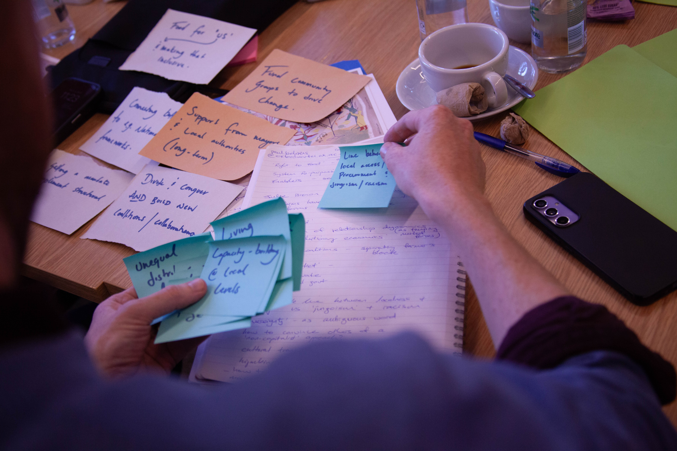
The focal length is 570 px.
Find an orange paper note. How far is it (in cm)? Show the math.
Position in the image: (213, 140)
Edge pixels: (139, 152), (293, 134)
Span in the image = sqrt((293 - 139)**2 + (152 - 134)**2) = 155 px
True span ~ 17.5 cm
Depth = focal length * true span / span in the image = 570 * 17.5 / 155 = 64.4 cm
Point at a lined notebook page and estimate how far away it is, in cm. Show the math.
Position in the image: (345, 272)
Edge pixels: (201, 345), (449, 243)
Span in the image = sqrt((449 - 201)**2 + (345 - 243)**2) = 268 px
True span ~ 22.1 cm
Depth = focal length * true span / span in the image = 570 * 22.1 / 268 = 47.0 cm
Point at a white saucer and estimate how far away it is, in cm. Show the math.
Position in the image: (426, 95)
Edge pixels: (397, 91), (537, 75)
Span in the image = sqrt((537 - 397)**2 + (91 - 75)**2) = 141 px
True span ~ 15.5 cm
Depth = focal length * true span / span in the image = 570 * 15.5 / 141 = 62.7 cm
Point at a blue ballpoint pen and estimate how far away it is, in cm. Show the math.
Position in the image: (529, 155)
Edge pixels: (474, 134), (577, 172)
Span in the image = sqrt((577 - 474)**2 + (172 - 134)**2) = 110 px
True span ~ 10.2 cm
Depth = focal length * true span / span in the image = 570 * 10.2 / 110 = 52.9 cm
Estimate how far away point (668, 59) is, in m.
0.579
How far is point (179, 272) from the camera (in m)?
0.486
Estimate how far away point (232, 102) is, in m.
0.685
